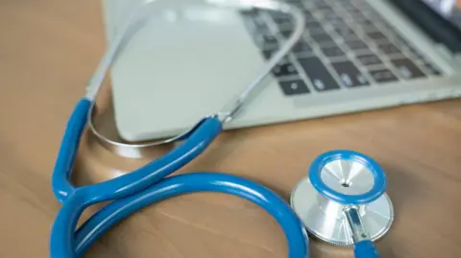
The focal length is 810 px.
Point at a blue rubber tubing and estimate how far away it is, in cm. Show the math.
Pixel: (188, 188)
Edges: (63, 207), (288, 205)
Span in pixels = sqrt((288 - 63)^2 + (207 - 205)^2) = 225 px
Actual span ≈ 11.0 cm
Distance from the camera = focal length * actual span / span in pixels = 810 * 11.0 / 225 = 39.6 cm
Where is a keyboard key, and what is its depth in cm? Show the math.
Pixel: (318, 74)
Edges: (303, 58), (332, 88)
Span in pixels = sqrt((332 - 303)^2 + (88 - 58)^2) = 42 px
Actual span ≈ 2.6 cm
Distance from the camera = focal length * actual span / span in pixels = 810 * 2.6 / 42 = 50.1 cm
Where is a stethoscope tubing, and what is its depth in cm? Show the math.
Pixel: (150, 190)
Edges: (54, 188), (288, 205)
Span in pixels = sqrt((288 - 54)^2 + (205 - 188)^2) = 235 px
Actual span ≈ 11.5 cm
Distance from the camera = focal length * actual span / span in pixels = 810 * 11.5 / 235 = 39.6 cm
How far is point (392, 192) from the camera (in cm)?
41.6
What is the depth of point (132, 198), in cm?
39.8
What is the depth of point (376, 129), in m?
0.46
